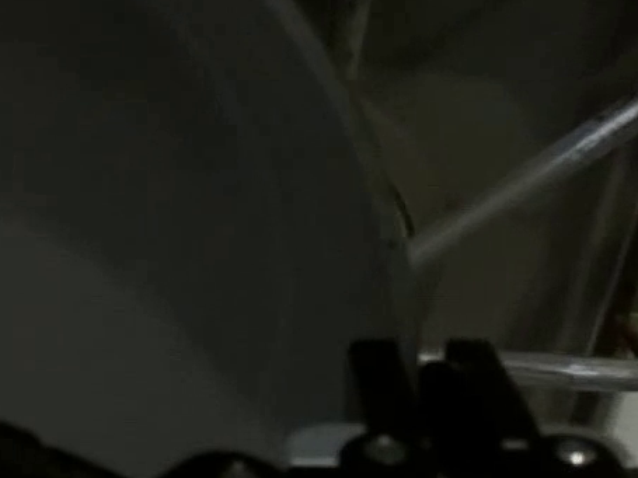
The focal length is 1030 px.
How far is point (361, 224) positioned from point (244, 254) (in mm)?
27

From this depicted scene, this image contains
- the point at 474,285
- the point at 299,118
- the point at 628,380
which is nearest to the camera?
the point at 299,118

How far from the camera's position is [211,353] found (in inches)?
7.63

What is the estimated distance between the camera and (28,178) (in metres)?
0.186

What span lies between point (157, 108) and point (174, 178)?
13 millimetres

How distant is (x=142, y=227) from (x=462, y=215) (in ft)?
0.269

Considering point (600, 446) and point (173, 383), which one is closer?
point (600, 446)

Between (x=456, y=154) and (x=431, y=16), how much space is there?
39 mm

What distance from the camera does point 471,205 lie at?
9.34 inches

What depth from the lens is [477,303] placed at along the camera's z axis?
1.001 ft

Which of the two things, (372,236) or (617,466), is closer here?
(617,466)

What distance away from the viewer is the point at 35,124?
7.12 inches

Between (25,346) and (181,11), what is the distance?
7.5cm

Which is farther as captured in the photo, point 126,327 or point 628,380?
point 628,380

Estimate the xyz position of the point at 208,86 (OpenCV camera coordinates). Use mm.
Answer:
(-18, -25, 171)

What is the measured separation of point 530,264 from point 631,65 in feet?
0.198

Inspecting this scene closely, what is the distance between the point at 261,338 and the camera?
0.620 feet

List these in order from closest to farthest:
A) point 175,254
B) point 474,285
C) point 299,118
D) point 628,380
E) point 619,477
point 619,477 → point 299,118 → point 175,254 → point 628,380 → point 474,285

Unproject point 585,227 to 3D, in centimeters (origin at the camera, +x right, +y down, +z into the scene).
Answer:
(7.5, -0.3, 29.9)

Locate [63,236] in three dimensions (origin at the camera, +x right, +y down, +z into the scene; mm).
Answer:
(-48, -1, 190)

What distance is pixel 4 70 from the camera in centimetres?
17.7

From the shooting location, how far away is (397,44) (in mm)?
274

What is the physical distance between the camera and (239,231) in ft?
0.598
